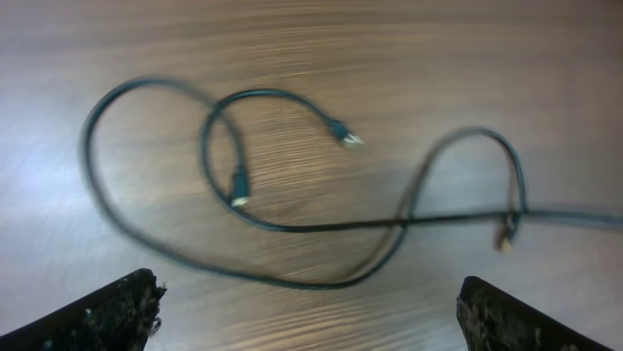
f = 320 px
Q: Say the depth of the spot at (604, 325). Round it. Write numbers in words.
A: Thirty-nine centimetres.
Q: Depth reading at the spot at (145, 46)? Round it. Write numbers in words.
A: Twenty-seven centimetres.
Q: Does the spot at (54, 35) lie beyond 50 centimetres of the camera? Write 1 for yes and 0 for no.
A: 0
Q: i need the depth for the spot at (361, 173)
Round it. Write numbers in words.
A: Thirty-two centimetres.
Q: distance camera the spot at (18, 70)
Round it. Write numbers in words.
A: Twenty-five centimetres.
